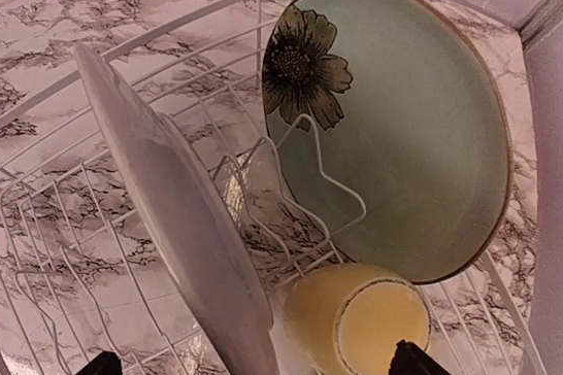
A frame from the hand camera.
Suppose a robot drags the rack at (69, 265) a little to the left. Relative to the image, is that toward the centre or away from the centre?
away from the centre
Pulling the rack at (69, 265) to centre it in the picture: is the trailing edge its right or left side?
left
